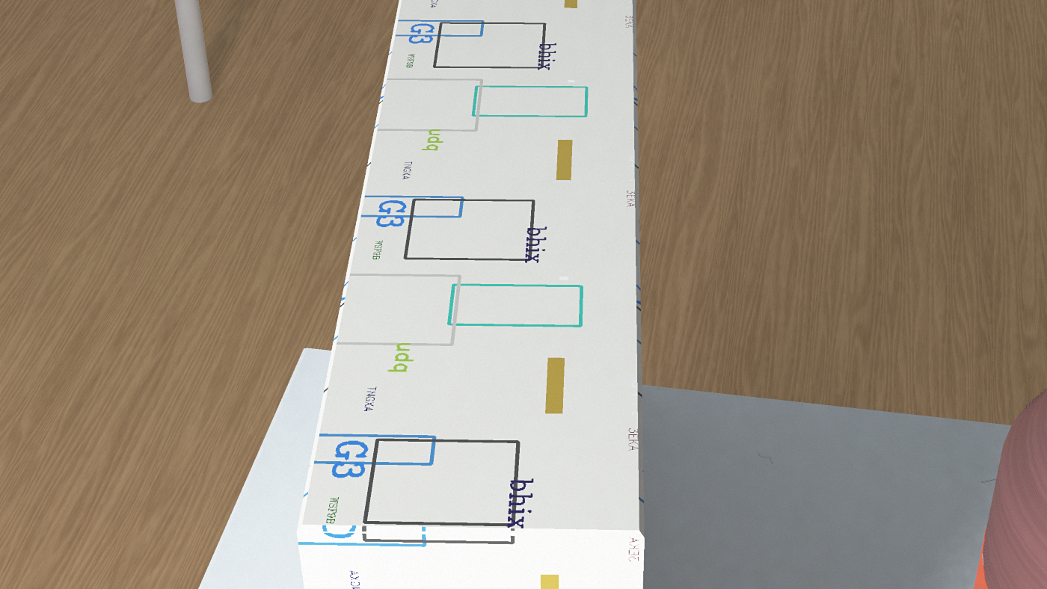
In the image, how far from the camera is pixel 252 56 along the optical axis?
7.574 feet

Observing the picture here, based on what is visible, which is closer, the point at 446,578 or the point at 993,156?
the point at 446,578

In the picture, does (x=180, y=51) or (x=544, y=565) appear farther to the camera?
(x=180, y=51)

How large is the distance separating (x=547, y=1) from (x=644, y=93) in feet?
6.02

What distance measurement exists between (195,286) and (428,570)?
1.69 metres

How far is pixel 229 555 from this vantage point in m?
0.48

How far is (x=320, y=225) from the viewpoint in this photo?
2.02 meters

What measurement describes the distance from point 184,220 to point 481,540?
1797mm

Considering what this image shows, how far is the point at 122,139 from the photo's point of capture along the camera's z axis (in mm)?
2162

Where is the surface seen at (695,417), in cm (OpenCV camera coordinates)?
(5.0, 3.6, 52.3)

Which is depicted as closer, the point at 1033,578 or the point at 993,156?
the point at 1033,578

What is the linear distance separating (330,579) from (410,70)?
13.4 centimetres

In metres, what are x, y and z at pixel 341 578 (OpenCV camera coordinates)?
(-0.028, 0.044, 0.282)

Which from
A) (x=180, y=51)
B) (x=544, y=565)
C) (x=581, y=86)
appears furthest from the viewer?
(x=180, y=51)

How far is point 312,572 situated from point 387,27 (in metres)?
2.12

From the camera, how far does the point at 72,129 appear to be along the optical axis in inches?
85.87

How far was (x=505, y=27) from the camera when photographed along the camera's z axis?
1.290 ft

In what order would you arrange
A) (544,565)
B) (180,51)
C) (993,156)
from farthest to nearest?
(180,51) > (993,156) > (544,565)

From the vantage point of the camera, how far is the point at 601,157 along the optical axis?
1.158ft

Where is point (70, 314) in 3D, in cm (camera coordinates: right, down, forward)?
(-47.7, 2.1, 190.1)

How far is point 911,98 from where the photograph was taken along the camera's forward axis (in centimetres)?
220.3

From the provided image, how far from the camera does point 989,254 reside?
6.410 ft

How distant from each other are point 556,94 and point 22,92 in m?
1.99
